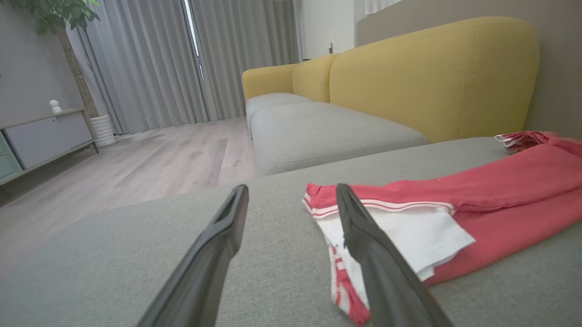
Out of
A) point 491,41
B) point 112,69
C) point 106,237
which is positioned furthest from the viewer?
point 112,69

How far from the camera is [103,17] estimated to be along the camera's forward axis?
275.6cm

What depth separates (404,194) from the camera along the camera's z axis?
26.9 centimetres

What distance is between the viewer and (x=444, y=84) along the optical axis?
676mm

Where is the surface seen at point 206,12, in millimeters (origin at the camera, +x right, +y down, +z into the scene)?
(-1155, -2189, 2963)

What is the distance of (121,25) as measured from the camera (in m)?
2.827

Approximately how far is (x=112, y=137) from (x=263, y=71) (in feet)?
6.662

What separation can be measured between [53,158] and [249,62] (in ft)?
8.426

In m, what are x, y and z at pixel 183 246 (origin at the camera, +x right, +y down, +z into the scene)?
(-0.132, 0.091, 0.271)

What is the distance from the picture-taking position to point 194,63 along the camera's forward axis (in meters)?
3.172

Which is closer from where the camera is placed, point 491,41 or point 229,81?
point 491,41

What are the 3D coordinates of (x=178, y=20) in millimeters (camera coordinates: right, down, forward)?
(-1523, -2076, 2933)

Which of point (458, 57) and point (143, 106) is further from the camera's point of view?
point (143, 106)

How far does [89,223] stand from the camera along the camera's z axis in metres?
0.372

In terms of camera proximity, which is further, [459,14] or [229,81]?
[229,81]

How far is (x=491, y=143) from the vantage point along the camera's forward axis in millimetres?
480

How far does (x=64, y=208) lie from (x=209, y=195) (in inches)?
57.74

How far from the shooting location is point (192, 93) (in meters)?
3.309

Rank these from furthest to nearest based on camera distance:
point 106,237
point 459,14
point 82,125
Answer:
point 82,125 → point 459,14 → point 106,237

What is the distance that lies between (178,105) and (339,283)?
12.321 ft

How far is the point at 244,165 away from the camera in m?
1.558

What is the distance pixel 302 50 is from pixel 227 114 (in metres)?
1.480

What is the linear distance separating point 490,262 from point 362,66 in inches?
44.93
